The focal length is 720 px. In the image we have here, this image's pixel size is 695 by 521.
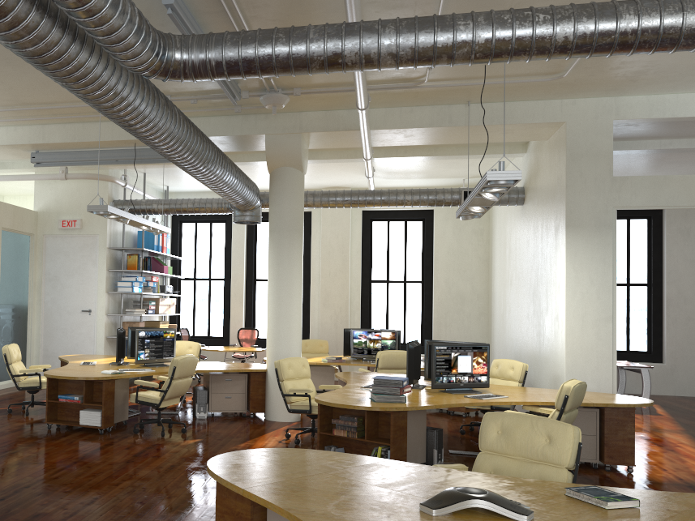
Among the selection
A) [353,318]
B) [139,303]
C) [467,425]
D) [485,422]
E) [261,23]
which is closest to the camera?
[485,422]

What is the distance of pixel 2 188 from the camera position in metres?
16.4

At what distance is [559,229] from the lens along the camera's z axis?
10420mm

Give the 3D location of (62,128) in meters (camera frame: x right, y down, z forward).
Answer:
(-4.34, -2.07, 10.54)

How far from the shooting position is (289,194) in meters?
10.6

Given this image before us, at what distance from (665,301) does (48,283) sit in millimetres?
12835

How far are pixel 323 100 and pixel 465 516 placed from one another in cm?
730

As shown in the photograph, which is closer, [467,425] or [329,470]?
[329,470]

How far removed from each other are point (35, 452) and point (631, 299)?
22.3 m

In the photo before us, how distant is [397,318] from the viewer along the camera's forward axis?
24.7 m

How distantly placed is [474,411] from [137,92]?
8.02 meters

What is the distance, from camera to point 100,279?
13.6 m

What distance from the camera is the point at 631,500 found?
3.80 meters

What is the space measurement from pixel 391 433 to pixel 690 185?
17.8ft

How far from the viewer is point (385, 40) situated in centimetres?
518

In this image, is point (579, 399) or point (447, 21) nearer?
point (447, 21)

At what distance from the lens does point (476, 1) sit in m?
6.91

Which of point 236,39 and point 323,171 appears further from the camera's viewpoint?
point 323,171

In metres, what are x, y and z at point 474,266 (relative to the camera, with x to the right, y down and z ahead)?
(2.72, 0.14, 17.02)

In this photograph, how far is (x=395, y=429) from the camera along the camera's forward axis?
23.4 feet

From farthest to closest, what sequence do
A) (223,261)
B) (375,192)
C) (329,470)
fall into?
(223,261) > (375,192) > (329,470)

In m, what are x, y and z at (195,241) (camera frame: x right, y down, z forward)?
(-3.74, -0.50, 17.66)

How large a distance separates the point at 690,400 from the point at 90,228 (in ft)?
40.3
